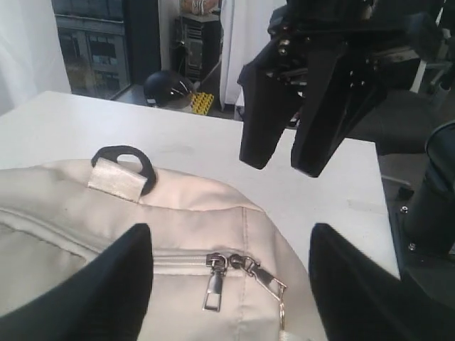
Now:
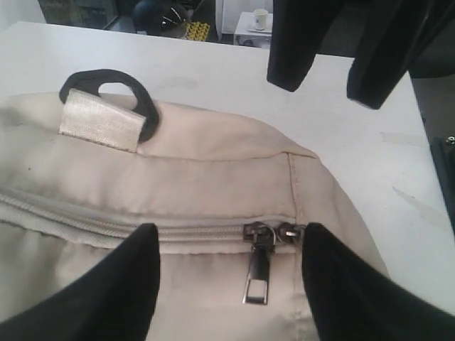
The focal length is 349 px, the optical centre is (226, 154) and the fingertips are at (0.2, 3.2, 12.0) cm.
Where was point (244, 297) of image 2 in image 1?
[204, 306]
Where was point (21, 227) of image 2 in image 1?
[59, 247]
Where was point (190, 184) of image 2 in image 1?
[173, 226]
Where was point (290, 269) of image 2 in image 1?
[237, 288]
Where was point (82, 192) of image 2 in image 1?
[99, 228]
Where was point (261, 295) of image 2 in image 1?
[215, 304]
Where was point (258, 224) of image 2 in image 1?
[216, 254]
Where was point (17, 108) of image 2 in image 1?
[61, 169]
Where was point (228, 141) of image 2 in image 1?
[202, 197]
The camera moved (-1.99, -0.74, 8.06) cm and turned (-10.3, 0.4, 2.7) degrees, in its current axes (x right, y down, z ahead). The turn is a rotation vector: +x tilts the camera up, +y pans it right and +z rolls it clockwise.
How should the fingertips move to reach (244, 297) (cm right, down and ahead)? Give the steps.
Same point in image 1: (204, 306)
Lens distortion: small
Without the rotation = (204, 306) rotated by (10.3, -0.4, -2.7) degrees = (208, 237)
Disparity in y = 237 - 297 = -60 px
Pixels from centre = 237 - 154 = 83 px
Depth = (focal length × move down - pixels from centre × move ahead) / disparity = (349 × (-0.74) - 83 × 8.06) / (-60) = (-258.26 - 668.98) / (-60) = -927.24 / (-60) = 15.5 cm
Right of the camera = (x - centre x) × depth / focal length = (244 - 226) × 15.5 / 349 = 0.8 cm
Down from the camera = (y - centre y) × depth / focal length = (297 - 154) × 15.5 / 349 = 6.4 cm
From the fingertips = (right, down, depth) - fingertips = (0.8, 6.4, 15.5) - (0.2, 3.2, 12.0) = (0.6, 3.2, 3.5) cm
If I closed now, would that point be between the fingertips? no
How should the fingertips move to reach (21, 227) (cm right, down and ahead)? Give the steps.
Same point in image 1: (59, 247)
Lens distortion: small
Without the rotation = (59, 247) rotated by (10.3, -0.4, -2.7) degrees = (64, 190)
Disparity in x = 64 - 21 = 43 px
Pixels from centre = 64 - 226 = -162 px
Depth = (focal length × move right - pixels from centre × move ahead) / disparity = (349 × (-1.99) - (-162) × 8.06) / 43 = (-694.51 - (-1305.72)) / 43 = 611.21 / 43 = 14.2 cm
Right of the camera = (x - centre x) × depth / focal length = (21 - 226) × 14.2 / 349 = -8.3 cm
Down from the camera = (y - centre y) × depth / focal length = (227 - 154) × 14.2 / 349 = 3.0 cm
From the fingertips = (right, down, depth) - fingertips = (-8.3, 3.0, 14.2) - (0.2, 3.2, 12.0) = (-8.5, -0.2, 2.2) cm
If I closed now, would that point be between the fingertips? no
